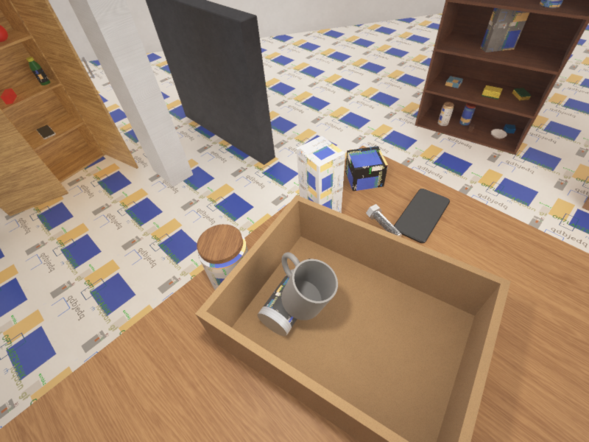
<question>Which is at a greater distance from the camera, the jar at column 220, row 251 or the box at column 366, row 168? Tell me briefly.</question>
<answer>The box, I'd say.</answer>
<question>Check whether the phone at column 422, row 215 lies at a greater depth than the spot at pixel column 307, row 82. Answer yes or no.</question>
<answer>no</answer>
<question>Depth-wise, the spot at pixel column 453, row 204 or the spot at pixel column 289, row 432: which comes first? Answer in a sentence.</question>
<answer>The spot at pixel column 289, row 432 is nearer.</answer>
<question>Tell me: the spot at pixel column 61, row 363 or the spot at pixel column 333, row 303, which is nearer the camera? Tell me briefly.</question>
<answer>Should be the spot at pixel column 333, row 303.</answer>
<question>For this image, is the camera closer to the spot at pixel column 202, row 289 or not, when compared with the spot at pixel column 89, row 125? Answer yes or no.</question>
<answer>yes</answer>
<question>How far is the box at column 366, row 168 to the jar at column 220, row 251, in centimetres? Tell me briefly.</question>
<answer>Looks like 40.8 cm.</answer>
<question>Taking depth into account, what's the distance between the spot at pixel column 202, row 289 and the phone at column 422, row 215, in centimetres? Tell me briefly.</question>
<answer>Somewhere around 51.5 cm.</answer>
